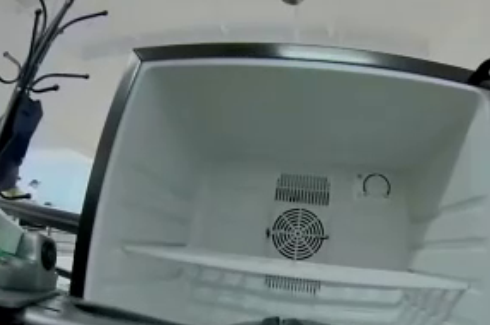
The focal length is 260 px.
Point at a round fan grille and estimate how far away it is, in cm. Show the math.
Pixel: (297, 231)
Opposite edges: (279, 215), (316, 253)
Size in the image = √((316 − 279)² + (253 − 215)²) = 53 px
Actual size ≈ 8.7 cm
Depth = focal length × actual size / size in the image = 260 × 8.7 / 53 = 42.7 cm
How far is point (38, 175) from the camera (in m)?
4.139
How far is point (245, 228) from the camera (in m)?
0.432
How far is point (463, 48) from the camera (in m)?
2.448
